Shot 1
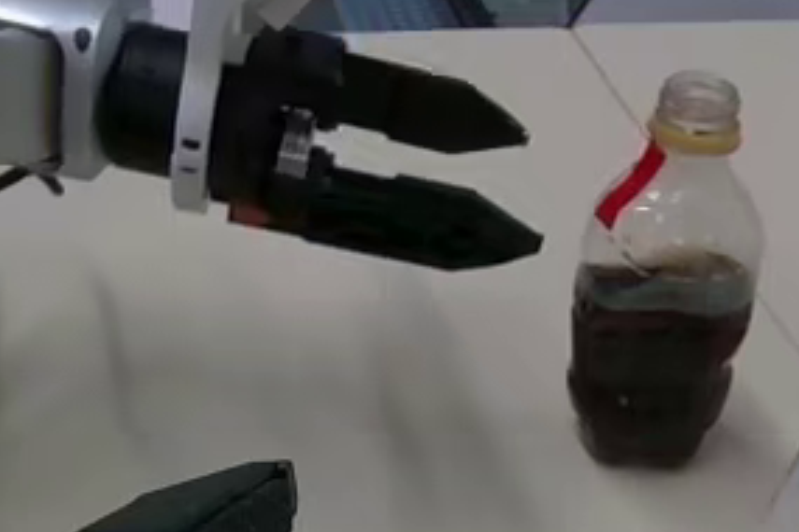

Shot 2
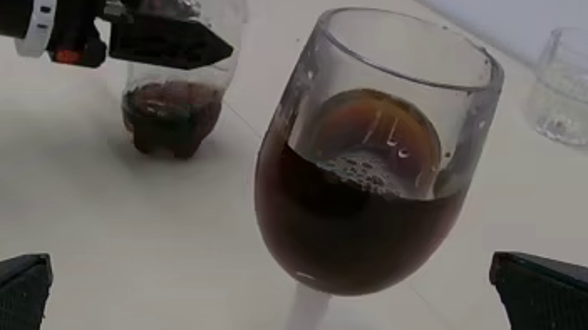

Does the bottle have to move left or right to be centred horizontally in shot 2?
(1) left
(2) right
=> 2
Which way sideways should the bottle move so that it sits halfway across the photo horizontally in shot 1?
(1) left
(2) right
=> 1
